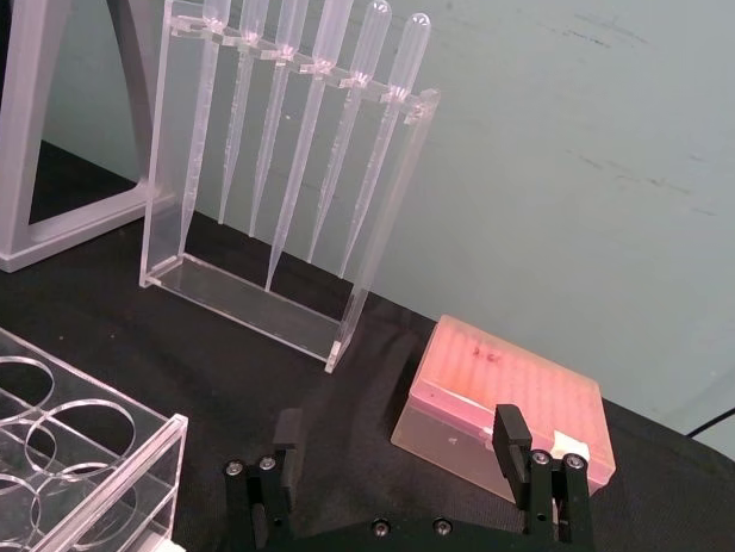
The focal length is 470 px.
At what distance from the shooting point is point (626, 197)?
59.7cm

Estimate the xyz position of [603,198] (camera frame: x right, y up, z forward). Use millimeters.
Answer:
(305, 100, 606)

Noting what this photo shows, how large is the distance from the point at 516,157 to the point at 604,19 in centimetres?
17.8

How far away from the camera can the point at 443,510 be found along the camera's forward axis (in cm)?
26.2

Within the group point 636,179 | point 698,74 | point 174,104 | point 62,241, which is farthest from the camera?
point 636,179

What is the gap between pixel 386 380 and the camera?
328mm

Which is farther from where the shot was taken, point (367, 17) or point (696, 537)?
point (696, 537)

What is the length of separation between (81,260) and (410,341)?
253 mm

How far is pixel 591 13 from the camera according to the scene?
20.74 inches

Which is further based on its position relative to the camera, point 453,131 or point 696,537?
point 453,131

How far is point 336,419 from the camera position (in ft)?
0.95

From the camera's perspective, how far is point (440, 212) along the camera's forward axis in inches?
27.15

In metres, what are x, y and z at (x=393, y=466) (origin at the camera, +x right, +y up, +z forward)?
(0.015, -0.112, 0.276)

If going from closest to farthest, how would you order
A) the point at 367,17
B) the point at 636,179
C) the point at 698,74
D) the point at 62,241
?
the point at 367,17, the point at 62,241, the point at 698,74, the point at 636,179

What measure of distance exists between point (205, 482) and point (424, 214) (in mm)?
531

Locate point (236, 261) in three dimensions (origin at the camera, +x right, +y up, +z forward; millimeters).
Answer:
(-110, 12, 394)

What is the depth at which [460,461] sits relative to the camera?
0.912ft

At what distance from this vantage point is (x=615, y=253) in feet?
2.07

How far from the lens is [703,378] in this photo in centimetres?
67.2

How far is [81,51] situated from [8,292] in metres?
0.67

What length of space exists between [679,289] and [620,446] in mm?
378

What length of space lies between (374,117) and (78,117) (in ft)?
1.88

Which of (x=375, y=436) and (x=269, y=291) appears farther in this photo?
(x=269, y=291)
